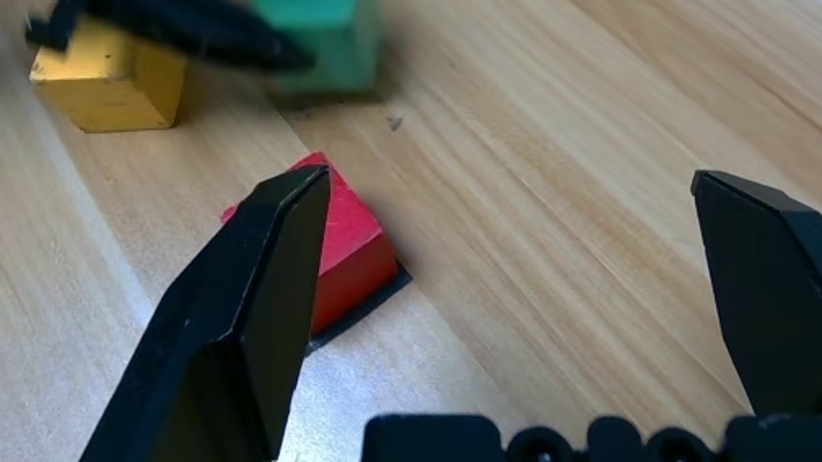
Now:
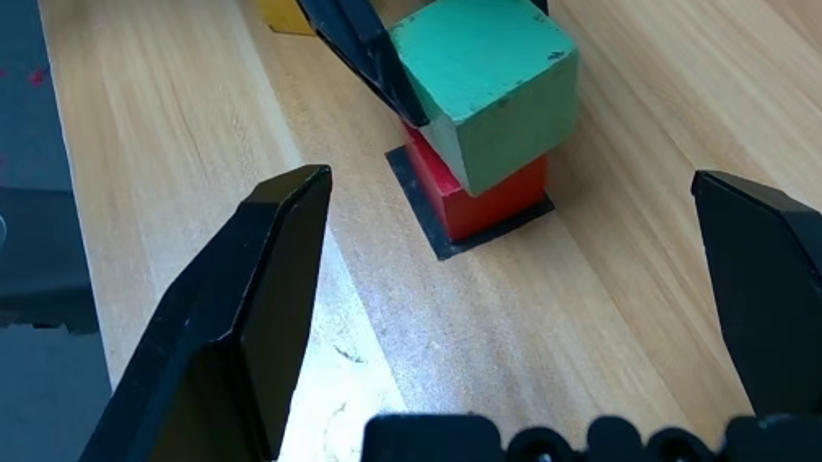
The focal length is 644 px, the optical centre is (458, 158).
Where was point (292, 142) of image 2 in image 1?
[122, 256]
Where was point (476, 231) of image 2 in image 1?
[334, 320]
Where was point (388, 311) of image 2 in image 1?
hidden
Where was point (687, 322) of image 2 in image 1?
[561, 378]
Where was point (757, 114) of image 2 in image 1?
[603, 140]
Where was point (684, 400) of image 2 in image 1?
out of view
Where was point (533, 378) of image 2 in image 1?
out of view
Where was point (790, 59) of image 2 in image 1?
[627, 77]
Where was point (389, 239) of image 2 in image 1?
hidden
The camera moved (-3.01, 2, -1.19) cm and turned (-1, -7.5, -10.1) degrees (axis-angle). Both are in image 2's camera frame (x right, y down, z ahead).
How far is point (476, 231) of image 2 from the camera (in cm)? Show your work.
Match in image 1: (334, 320)
Lens distortion: small
With the camera's turn undone = (334, 320) rotated by (1, 7.5, 10.1) degrees = (395, 289)
Disparity in x = 395 - 476 = -81 px
Pixels from centre = 395 - 458 = -63 px
Depth = (focal length * move right - pixels from centre * move ahead) / disparity = (644 * (-3.01) - (-63) * (-1.19)) / (-81) = (-1938.44 - 74.97) / (-81) = -2013.41 / (-81) = 24.9 cm
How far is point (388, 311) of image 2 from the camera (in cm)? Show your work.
Match in image 1: hidden, so can't triangulate
Estimated depth ≈ 23.2 cm
